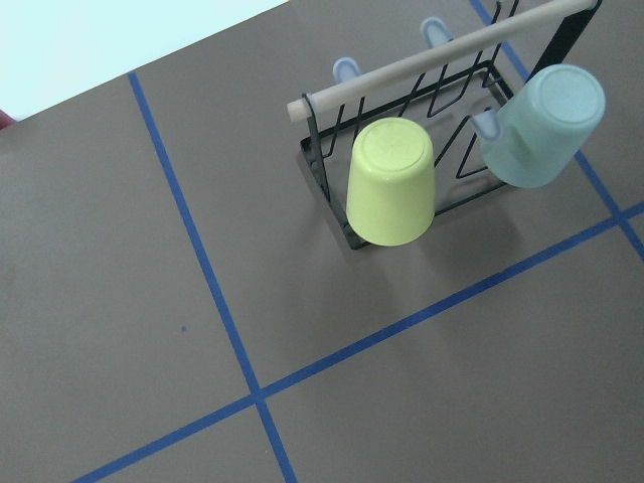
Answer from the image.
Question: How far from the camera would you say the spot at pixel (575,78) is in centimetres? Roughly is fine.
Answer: 34 cm

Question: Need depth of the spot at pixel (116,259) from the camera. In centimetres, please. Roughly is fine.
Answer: 50 cm

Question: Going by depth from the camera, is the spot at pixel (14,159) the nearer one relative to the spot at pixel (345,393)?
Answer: No

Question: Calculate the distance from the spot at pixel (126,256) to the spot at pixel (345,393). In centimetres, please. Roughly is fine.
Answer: 27 cm

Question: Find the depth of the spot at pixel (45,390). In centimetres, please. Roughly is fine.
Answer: 47 cm

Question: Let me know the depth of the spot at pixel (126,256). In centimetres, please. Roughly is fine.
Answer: 50 cm

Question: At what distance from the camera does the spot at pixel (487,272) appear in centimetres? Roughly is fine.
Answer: 47 cm

